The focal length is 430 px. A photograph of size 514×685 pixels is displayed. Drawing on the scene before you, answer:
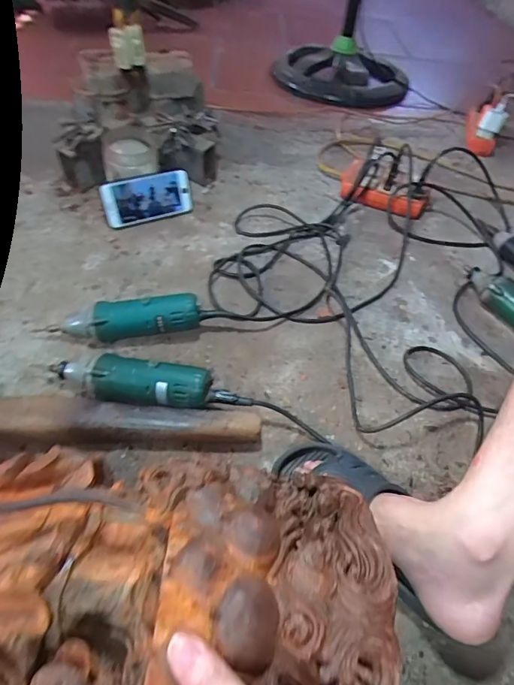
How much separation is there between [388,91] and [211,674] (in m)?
1.65

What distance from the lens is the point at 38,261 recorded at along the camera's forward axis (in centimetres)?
72.8

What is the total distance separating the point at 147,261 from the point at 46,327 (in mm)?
207

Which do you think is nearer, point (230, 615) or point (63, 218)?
point (230, 615)

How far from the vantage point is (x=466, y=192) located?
942 millimetres

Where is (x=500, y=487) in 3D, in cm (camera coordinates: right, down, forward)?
(20.3, 12.1, 35.6)

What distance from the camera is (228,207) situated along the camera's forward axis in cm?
85.6

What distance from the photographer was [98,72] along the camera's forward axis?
85.2 centimetres

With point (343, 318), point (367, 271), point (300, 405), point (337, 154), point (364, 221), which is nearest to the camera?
point (300, 405)

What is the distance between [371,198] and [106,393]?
2.135ft

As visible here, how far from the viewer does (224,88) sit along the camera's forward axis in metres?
1.46

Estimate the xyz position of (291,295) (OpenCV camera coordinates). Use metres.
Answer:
(0.058, -0.079, 0.715)

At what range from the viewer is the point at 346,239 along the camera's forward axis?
813 millimetres

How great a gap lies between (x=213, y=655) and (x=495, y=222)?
3.050 ft

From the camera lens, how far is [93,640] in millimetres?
284

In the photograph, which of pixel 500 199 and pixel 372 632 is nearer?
pixel 372 632

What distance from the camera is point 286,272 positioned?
0.75 metres

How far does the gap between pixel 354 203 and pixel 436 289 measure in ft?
0.86

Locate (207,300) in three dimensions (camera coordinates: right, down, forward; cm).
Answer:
(-7.9, -6.7, 68.7)

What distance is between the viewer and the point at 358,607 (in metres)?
0.26

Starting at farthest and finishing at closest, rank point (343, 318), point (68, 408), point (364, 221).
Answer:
point (364, 221), point (343, 318), point (68, 408)

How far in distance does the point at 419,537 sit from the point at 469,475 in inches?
2.77

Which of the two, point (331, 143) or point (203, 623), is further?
point (331, 143)
